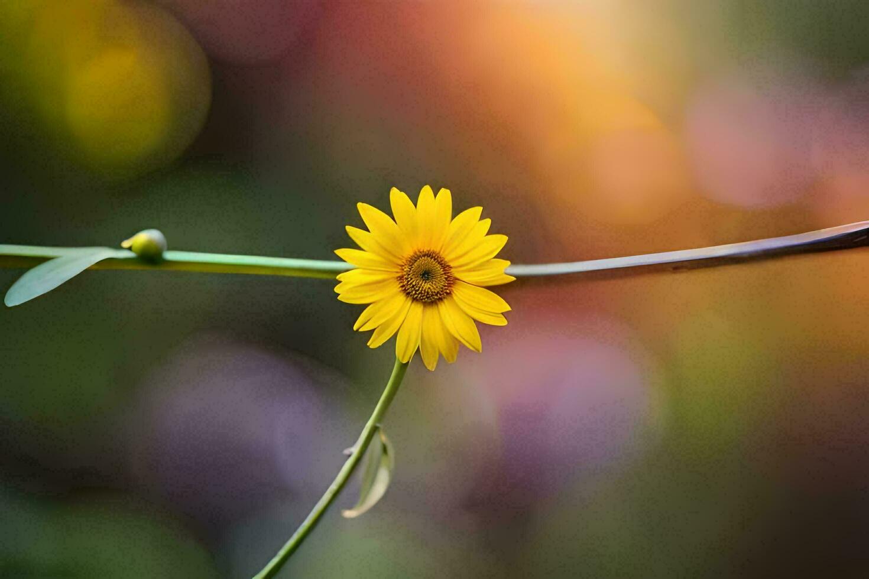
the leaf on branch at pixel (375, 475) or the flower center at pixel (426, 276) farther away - The leaf on branch
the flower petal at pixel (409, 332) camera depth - 8 inches
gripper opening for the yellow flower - 2 inches
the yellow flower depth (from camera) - 8 inches
